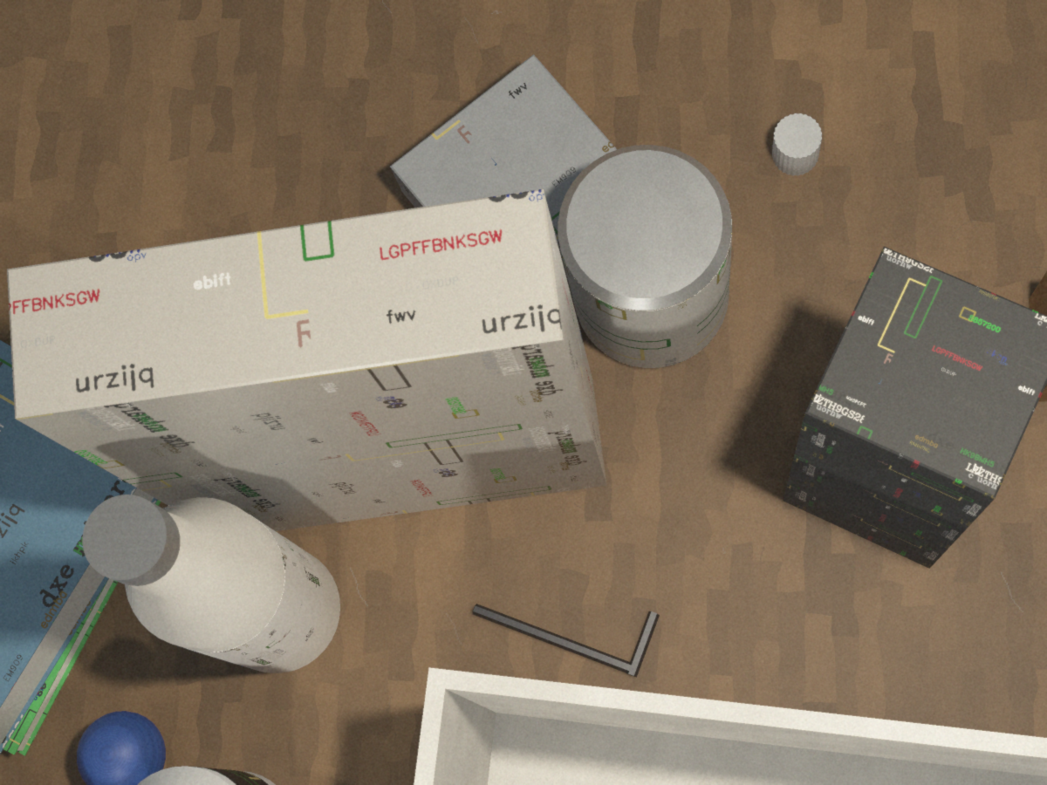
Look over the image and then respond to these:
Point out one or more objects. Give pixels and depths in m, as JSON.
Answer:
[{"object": "box", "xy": [919, 409], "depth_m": 0.644}]

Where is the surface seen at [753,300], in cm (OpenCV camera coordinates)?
(11.0, -4.4, 85.7)

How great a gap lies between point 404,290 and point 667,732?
1.005 ft

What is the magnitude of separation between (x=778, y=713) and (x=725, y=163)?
322 mm

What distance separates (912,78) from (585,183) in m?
0.21

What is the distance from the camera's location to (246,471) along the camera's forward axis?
2.351 feet

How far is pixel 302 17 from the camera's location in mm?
914

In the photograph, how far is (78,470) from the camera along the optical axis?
82.1cm

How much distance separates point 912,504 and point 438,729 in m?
0.21

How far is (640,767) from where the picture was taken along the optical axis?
2.657ft

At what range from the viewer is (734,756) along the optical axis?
31.76 inches

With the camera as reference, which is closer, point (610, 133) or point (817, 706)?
point (817, 706)

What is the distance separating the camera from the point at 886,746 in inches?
27.16

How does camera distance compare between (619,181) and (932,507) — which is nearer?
(932,507)

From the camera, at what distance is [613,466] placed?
0.84 meters

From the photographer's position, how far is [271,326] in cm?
59.2

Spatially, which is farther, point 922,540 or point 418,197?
point 418,197

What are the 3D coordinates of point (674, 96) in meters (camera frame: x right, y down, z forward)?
(0.074, -0.147, 0.885)
